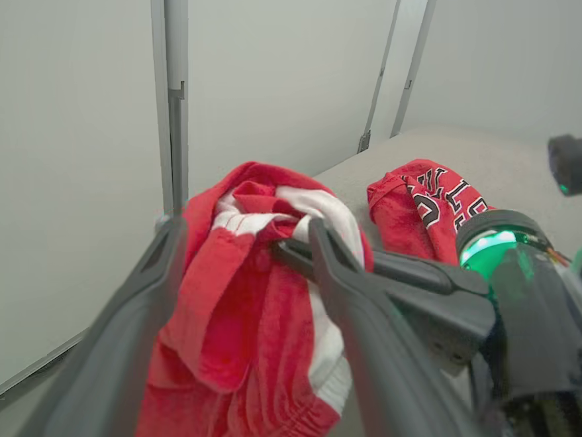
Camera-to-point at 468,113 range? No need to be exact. 1291 mm.
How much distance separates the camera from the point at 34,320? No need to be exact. 485 mm.
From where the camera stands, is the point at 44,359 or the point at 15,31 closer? The point at 15,31.
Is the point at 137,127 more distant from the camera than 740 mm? Nope.
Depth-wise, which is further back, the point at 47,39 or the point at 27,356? The point at 27,356.
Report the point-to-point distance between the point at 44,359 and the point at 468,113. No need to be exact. 1494 mm.
